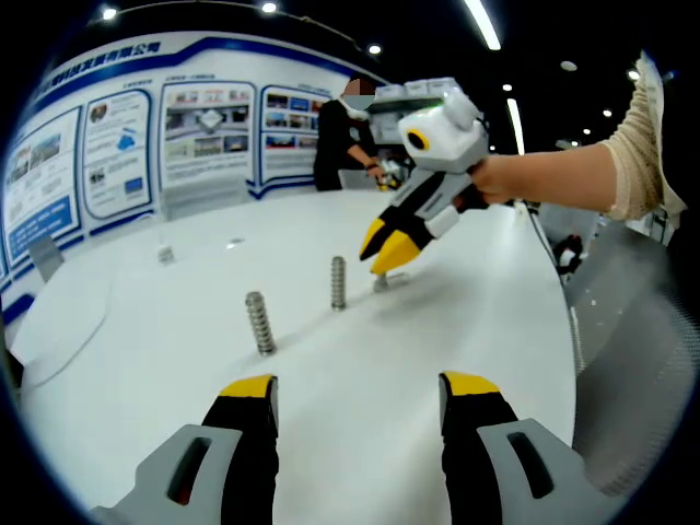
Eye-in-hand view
What is the direct line distance between pixel <510, 173> and pixel <394, 339> in inches? Just the number. 8.5
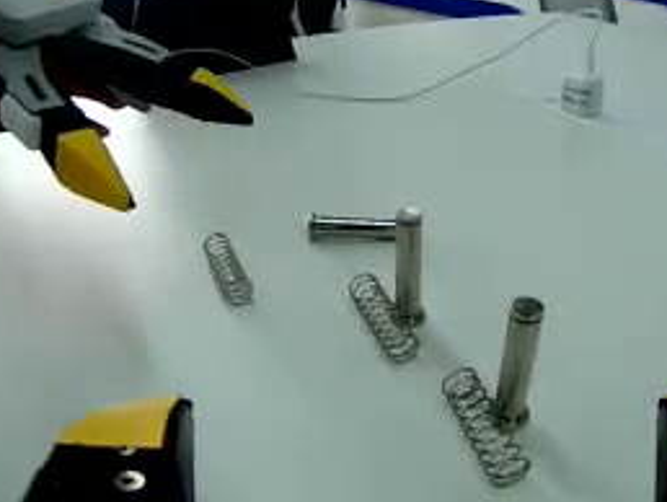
What is the direct line distance between pixel <50, 304> and pixel <151, 366> in inches? Just the number. 3.4
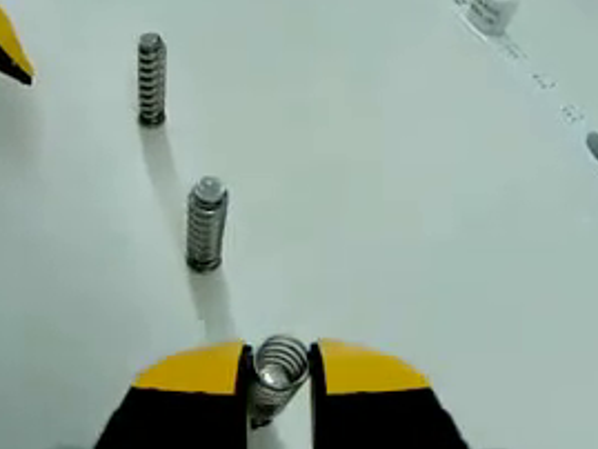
What is the direct line distance between pixel <592, 32> and pixel <101, 221> in inches? Just the number. 23.2
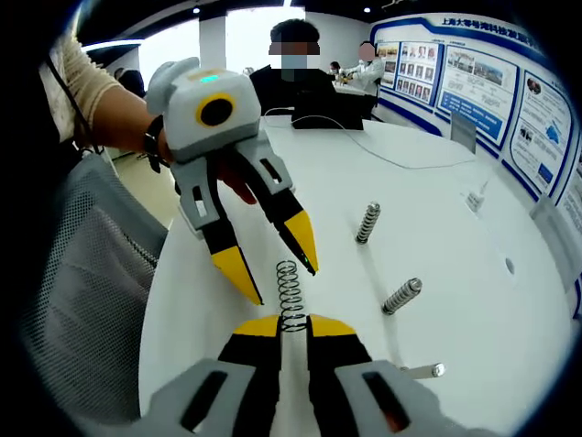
What is the direct line distance between pixel <222, 120> and pixel <406, 345> in inches? Just the number. 10.0
